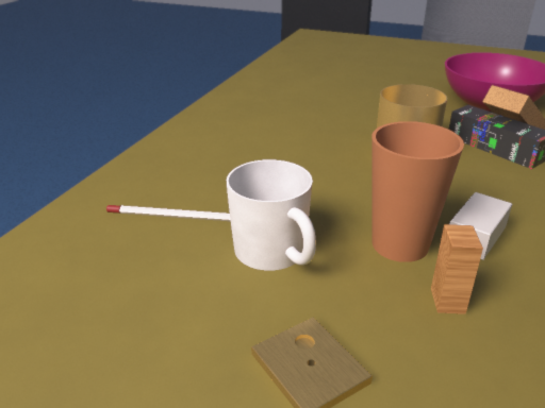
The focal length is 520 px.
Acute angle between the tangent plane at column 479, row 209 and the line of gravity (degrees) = 90 degrees
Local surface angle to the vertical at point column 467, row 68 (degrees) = 27 degrees
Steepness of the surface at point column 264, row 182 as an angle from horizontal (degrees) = 87 degrees
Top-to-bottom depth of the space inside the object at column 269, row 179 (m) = 0.066m
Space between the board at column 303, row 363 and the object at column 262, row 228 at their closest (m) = 0.047m
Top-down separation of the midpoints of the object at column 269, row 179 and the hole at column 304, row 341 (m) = 0.124m
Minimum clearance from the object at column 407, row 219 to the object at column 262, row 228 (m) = 0.052m
